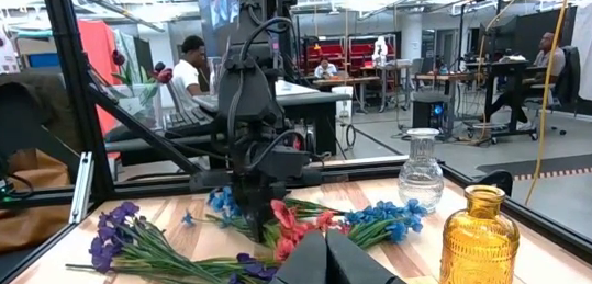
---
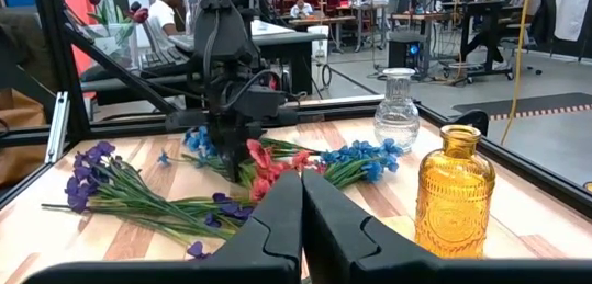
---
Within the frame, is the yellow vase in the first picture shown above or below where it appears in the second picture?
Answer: below
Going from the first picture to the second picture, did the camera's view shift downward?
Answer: yes
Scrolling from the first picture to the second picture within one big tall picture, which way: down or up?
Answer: down
